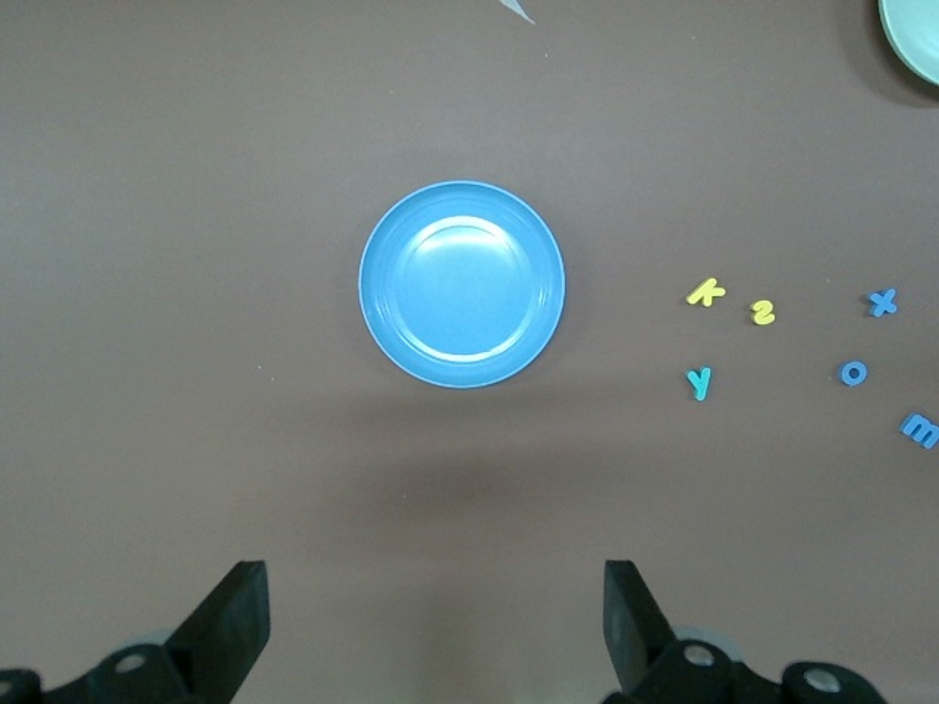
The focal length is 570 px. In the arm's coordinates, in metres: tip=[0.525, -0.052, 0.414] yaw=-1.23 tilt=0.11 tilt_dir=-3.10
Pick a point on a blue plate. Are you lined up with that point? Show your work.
Blue plate: pixel (461, 275)
Going straight down, the gripper lands at: (477, 340)
Offset right in the image ≈ -0.014 m
Offset up in the image ≈ 0.065 m
Image right, in the arm's axes = (cos(yaw), sin(yaw)) = (cos(-1.23), sin(-1.23)) = (0.334, -0.942)
Image up, in the arm's axes = (-sin(yaw), cos(yaw)) = (0.942, 0.334)
Move = offset right × image right + offset up × image up = -0.014 × (0.334, -0.942) + 0.065 × (0.942, 0.334) = (0.057, 0.035) m
Target = tip + move = (0.525, -0.052) + (0.057, 0.035) = (0.582, -0.017) m
Length of the move = √(0.057² + 0.035²) = 0.067 m
Lined up (within 0.02 m)? 0.067 ≥ 0.02, so no
